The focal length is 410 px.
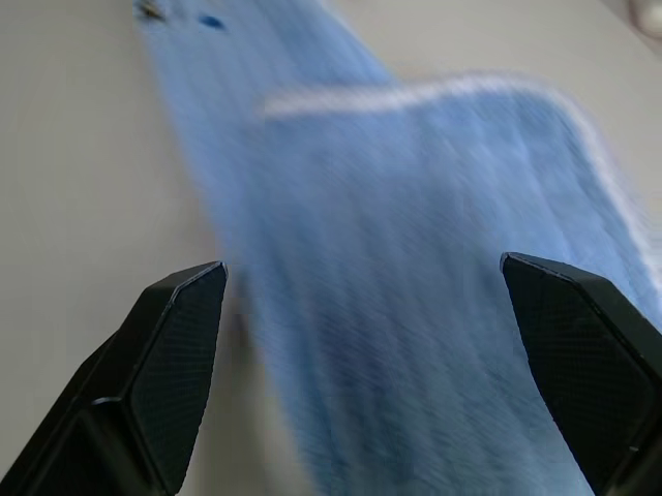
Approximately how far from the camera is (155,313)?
6.9 centimetres

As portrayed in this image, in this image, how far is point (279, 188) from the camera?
127 millimetres

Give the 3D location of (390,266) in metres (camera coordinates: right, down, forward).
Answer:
(0.018, 0.005, 0.117)

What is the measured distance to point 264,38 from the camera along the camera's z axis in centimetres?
17.4

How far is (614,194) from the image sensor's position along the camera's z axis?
131 millimetres

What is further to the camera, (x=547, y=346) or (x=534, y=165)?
(x=534, y=165)

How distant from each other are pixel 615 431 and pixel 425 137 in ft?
0.332

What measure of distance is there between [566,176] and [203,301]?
0.394 feet

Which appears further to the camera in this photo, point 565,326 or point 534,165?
point 534,165

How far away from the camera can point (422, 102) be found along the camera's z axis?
14.4 cm

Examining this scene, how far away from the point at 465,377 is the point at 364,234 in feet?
0.156

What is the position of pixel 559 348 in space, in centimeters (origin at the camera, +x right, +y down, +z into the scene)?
(4.5, 2.0, 7.9)

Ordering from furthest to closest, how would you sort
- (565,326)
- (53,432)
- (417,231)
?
(417,231), (565,326), (53,432)

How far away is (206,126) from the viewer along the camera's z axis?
0.141m

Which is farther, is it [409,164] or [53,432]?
[409,164]

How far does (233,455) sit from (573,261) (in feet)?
0.364

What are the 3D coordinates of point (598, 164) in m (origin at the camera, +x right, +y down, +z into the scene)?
(0.090, -0.027, 0.134)

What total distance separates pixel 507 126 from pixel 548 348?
8.6 centimetres

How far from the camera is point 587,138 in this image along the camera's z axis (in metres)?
0.136

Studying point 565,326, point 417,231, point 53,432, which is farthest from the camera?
point 417,231

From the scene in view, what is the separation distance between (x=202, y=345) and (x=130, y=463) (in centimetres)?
2.6

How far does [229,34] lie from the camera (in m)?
0.169

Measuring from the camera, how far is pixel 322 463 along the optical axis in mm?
95
